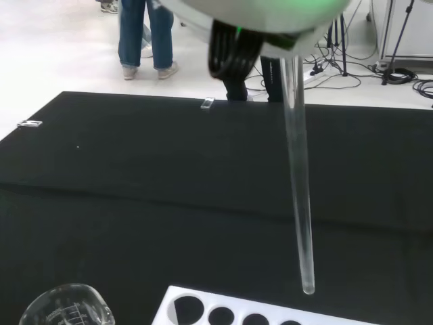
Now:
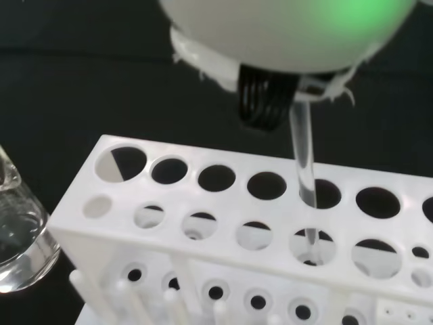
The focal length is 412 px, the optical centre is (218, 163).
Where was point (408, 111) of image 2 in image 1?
[389, 260]
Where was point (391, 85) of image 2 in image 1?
[375, 237]
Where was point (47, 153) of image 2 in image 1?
[106, 287]
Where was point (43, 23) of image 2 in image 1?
[96, 170]
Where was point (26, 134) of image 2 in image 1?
[87, 270]
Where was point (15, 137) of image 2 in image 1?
[79, 273]
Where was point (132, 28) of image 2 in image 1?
[168, 177]
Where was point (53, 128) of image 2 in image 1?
[109, 265]
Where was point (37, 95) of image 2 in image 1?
[95, 235]
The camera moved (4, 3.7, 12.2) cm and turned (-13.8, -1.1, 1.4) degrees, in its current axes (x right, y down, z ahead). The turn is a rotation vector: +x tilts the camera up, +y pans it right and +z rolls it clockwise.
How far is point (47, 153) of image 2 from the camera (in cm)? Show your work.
Match in image 1: (106, 287)
Lens distortion: small
Without the rotation = (106, 287) rotated by (13.8, 1.1, -1.4) degrees = (121, 186)
Shift in x = 121 - 47 = 74 px
Pixels from centre = 121 - 218 = -97 px
Depth = (focal length × move right - pixels from centre × move ahead) / shift = (412 × 4 - (-97) × 12.2) / 74 = (1648 - (-1183.4)) / 74 = 2831.4 / 74 = 38.3 cm
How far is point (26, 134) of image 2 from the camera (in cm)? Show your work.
Match in image 1: (87, 270)
Lens distortion: small
Without the rotation = (87, 270) rotated by (13.8, 1.1, -1.4) degrees = (101, 171)
Shift in x = 101 - 26 = 75 px
Pixels from centre = 101 - 218 = -117 px
Depth = (focal length × move right - pixels from centre × move ahead) / shift = (412 × 4 - (-117) × 12.2) / 75 = (1648 - (-1427.4)) / 75 = 3075.4 / 75 = 41.0 cm
